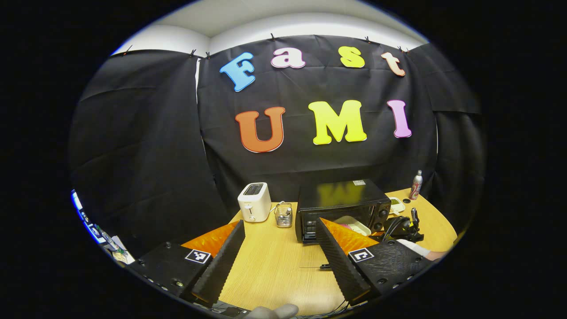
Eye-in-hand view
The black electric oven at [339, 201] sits 0.41 metres from the camera.
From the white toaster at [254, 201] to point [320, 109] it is 0.67 metres.
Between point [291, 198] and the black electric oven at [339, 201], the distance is 0.47 metres.
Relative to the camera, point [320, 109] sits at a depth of 0.75 metres.
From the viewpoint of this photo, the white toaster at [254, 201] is 0.57 metres away.
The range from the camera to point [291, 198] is 0.85 metres.
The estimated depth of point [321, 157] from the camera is 0.80 metres.
